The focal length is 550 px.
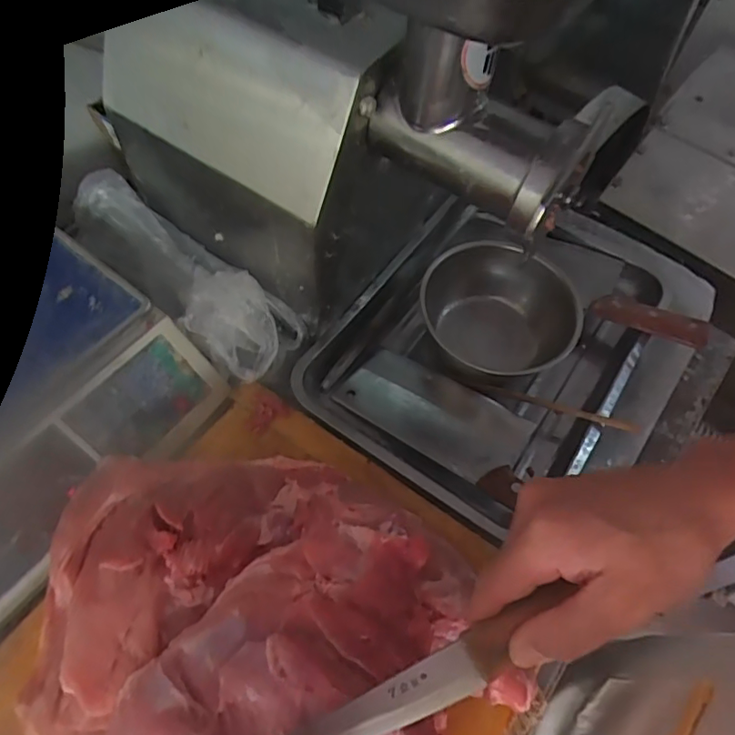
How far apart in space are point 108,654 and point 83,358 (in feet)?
0.79

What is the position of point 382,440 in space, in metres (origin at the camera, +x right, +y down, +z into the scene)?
(0.015, 0.074, 0.558)

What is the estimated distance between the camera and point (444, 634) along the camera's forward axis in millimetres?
371

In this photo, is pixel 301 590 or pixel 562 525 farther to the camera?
pixel 301 590

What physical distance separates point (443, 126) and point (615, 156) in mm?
873

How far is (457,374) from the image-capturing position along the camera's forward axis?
1.974 feet

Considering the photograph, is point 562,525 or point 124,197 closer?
point 562,525

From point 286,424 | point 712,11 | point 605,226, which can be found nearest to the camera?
point 286,424

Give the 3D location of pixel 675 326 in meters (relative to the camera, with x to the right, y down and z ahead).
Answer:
(0.336, -0.045, 0.604)

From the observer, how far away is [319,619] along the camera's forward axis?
0.36m

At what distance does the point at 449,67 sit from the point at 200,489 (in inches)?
14.36

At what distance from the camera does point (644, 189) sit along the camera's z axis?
79.0cm

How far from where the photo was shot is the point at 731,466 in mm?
298

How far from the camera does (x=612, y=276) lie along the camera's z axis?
69.7cm

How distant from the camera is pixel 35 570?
46.9 cm

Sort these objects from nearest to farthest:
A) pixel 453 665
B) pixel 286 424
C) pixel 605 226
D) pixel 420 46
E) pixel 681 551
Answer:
1. pixel 681 551
2. pixel 453 665
3. pixel 420 46
4. pixel 286 424
5. pixel 605 226

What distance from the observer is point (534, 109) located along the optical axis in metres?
1.46

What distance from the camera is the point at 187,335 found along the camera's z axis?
538 mm

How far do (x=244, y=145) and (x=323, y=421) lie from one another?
0.843 ft

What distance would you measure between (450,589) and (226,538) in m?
0.17

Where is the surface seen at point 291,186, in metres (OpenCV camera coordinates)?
(-0.059, -0.140, 0.430)

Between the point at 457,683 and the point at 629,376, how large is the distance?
412mm

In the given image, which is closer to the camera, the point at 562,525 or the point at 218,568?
the point at 562,525
